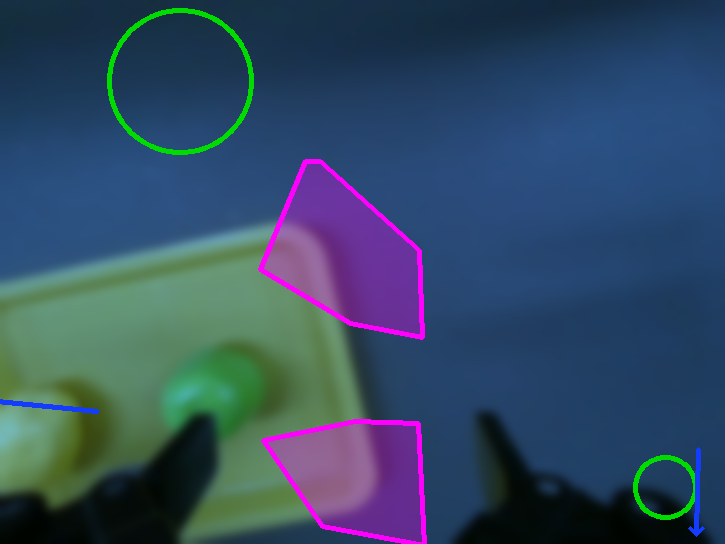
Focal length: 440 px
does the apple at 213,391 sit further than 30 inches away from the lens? no
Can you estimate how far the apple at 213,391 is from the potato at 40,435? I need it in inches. 6.2
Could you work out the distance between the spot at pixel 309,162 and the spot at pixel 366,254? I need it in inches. 3.6
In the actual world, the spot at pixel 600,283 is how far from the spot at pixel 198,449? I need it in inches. 14.2
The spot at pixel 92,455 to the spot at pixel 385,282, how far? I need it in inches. 12.6
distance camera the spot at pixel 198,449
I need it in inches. 5.4
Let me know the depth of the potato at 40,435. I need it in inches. 14.0
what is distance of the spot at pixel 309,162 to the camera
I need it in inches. 14.5
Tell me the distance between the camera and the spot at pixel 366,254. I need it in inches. 14.9
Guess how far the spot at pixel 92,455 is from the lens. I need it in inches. 16.1
